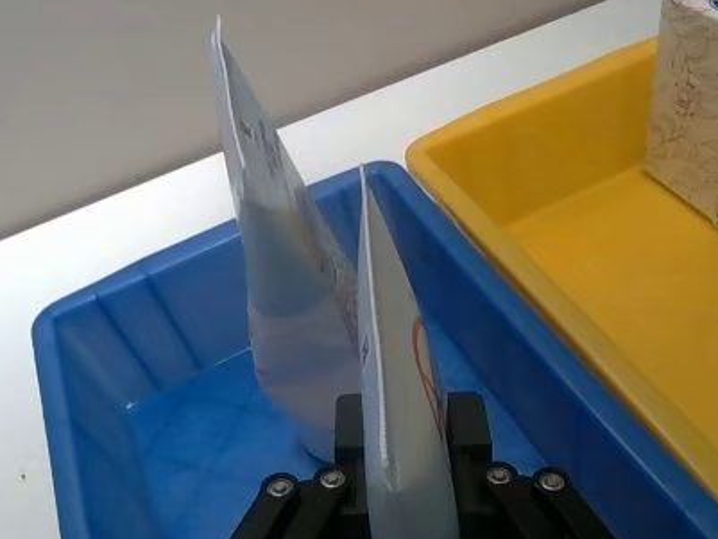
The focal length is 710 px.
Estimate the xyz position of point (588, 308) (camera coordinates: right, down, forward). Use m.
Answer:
(0.112, 0.019, 0.340)

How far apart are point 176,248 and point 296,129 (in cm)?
22.3

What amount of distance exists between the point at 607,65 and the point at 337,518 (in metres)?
0.297

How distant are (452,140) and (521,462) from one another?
0.156 meters

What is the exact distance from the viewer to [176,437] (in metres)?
0.324

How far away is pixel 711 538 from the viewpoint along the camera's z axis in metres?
0.181

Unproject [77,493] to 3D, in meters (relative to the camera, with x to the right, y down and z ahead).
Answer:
(-0.094, 0.075, 0.233)

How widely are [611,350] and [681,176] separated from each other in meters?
0.172

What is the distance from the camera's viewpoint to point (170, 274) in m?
0.314

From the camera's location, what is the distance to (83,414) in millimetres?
278

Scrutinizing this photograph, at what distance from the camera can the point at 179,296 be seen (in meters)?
0.322

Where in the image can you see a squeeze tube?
[391, 330]

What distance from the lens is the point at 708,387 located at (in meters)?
0.294

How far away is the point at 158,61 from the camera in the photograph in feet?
1.530

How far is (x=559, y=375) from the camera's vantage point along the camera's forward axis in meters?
0.234

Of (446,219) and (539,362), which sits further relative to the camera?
(446,219)

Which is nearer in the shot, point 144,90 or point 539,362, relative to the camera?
point 539,362

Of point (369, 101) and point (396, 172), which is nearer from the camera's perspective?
point (396, 172)
